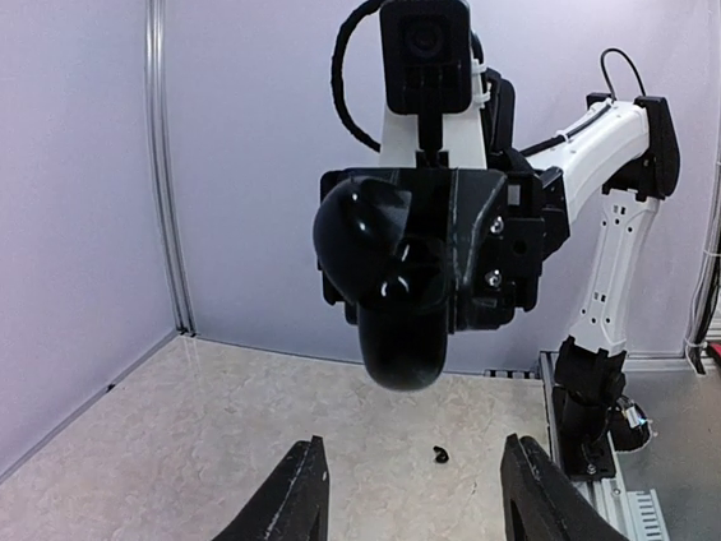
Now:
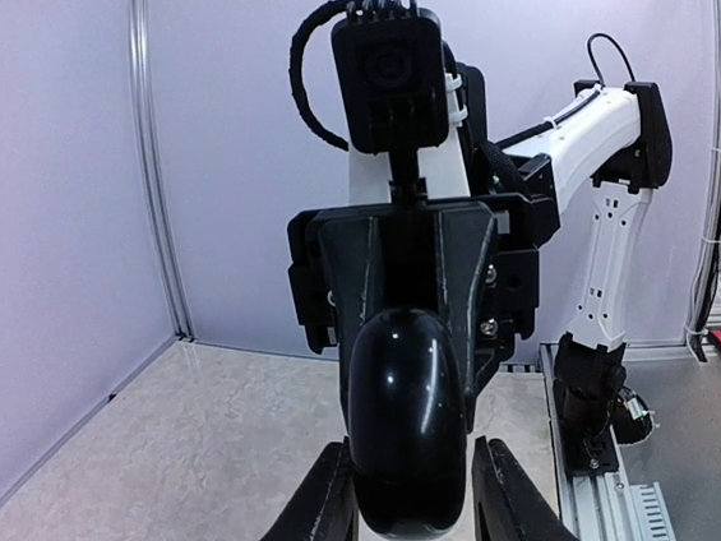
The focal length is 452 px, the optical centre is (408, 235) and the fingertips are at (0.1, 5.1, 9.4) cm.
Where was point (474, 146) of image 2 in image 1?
[499, 147]
